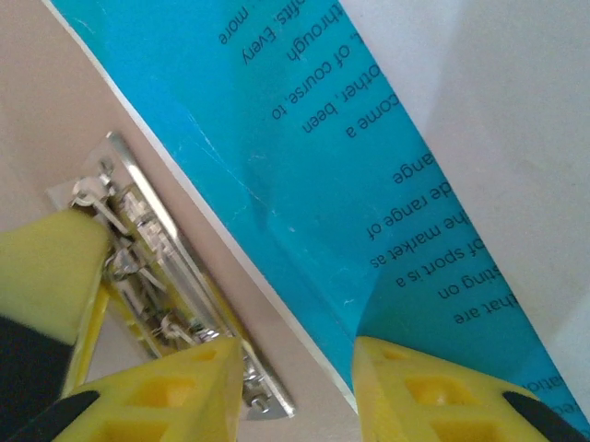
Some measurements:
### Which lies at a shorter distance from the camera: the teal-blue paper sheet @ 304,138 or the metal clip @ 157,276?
the teal-blue paper sheet

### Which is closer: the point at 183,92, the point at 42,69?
the point at 183,92

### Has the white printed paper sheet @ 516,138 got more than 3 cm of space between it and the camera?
yep

